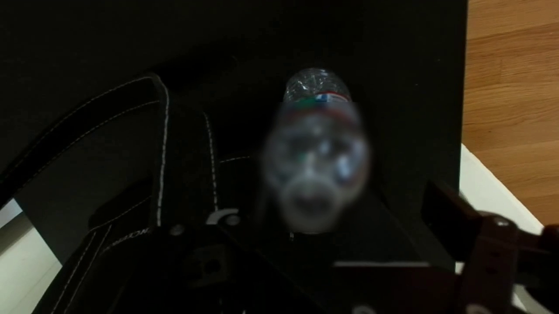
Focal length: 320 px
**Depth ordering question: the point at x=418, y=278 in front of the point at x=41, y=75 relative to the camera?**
Yes

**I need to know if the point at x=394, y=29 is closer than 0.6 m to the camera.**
Yes

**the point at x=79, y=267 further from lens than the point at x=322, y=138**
Yes

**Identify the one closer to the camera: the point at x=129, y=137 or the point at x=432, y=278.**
The point at x=432, y=278 is nearer.

